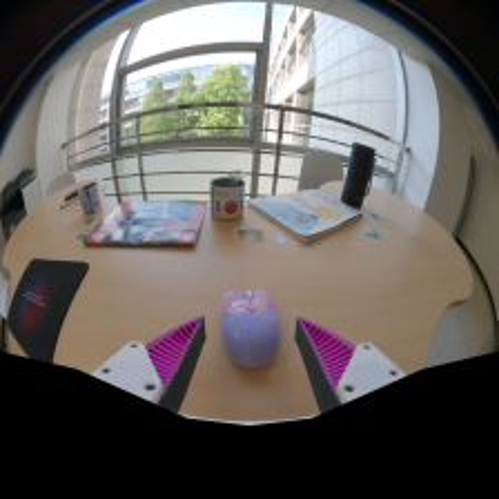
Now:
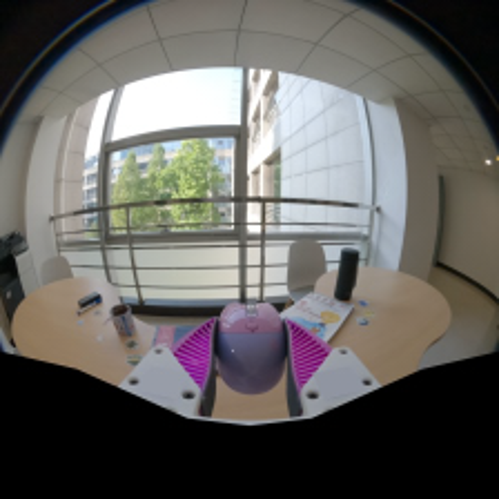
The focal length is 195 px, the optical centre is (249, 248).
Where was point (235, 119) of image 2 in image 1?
[257, 37]
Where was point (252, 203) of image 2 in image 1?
[269, 111]
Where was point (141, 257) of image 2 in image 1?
[149, 163]
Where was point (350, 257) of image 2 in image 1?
[362, 151]
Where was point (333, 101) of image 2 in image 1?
[368, 46]
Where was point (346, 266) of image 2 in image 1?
[357, 163]
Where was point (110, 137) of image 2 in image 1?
[125, 62]
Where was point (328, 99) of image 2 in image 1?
[364, 43]
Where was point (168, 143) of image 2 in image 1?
[184, 58]
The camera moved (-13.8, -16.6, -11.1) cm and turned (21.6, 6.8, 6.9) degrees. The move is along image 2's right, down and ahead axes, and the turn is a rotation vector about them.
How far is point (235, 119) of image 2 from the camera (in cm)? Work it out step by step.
Match in image 1: (257, 37)
Lens distortion: too large to triangulate
Depth ≈ 157.0 cm
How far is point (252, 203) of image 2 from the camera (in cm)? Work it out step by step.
Match in image 1: (269, 111)
Lens distortion: too large to triangulate
Depth ≈ 178.1 cm
